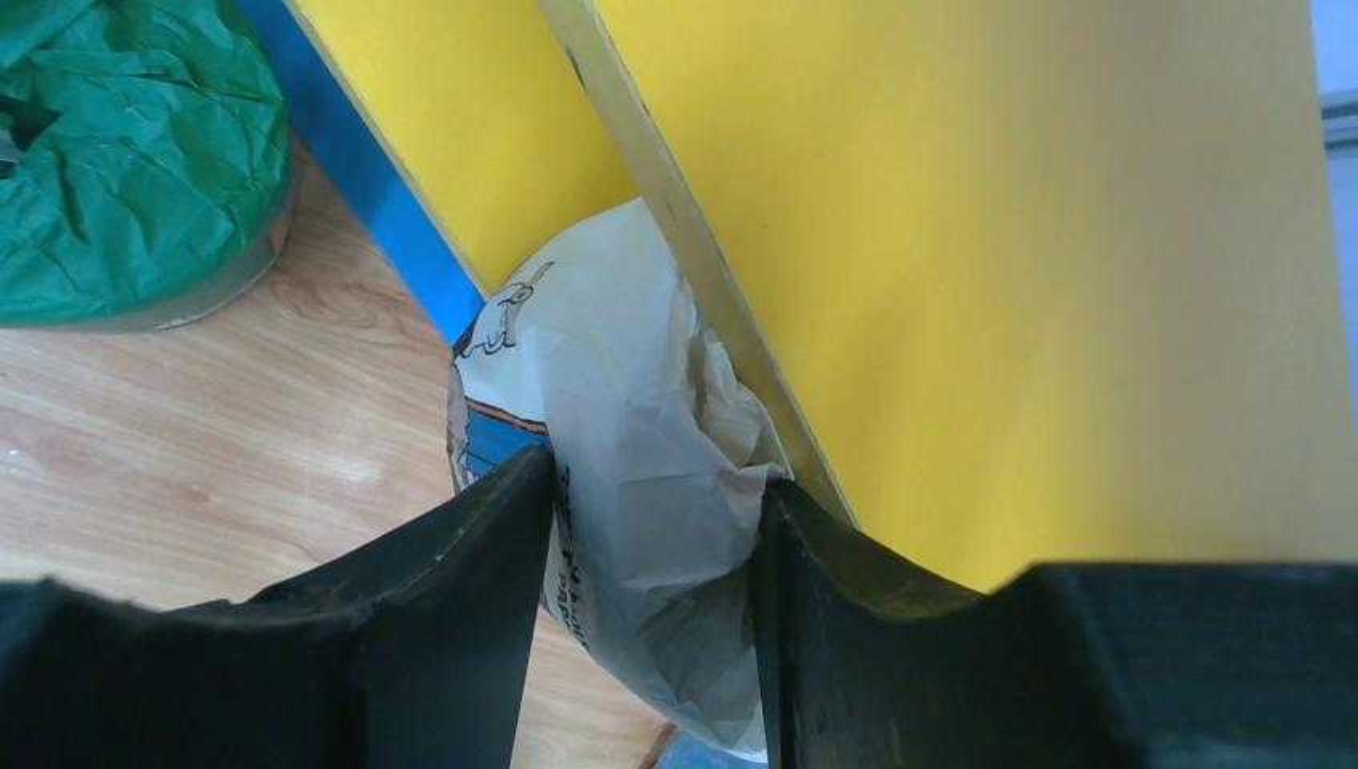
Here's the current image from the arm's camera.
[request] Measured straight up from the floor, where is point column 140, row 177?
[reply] roughly 125 millimeters
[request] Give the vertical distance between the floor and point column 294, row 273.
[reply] roughly 0 millimeters
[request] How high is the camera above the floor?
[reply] roughly 357 millimeters
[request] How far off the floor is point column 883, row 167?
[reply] roughly 277 millimeters
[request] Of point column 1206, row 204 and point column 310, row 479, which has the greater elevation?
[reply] point column 1206, row 204
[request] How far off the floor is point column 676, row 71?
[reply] roughly 276 millimeters
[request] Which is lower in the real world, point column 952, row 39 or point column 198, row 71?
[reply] point column 198, row 71
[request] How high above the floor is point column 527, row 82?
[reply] roughly 144 millimeters
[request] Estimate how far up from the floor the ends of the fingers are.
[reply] roughly 228 millimeters
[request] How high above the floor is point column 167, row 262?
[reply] roughly 121 millimeters
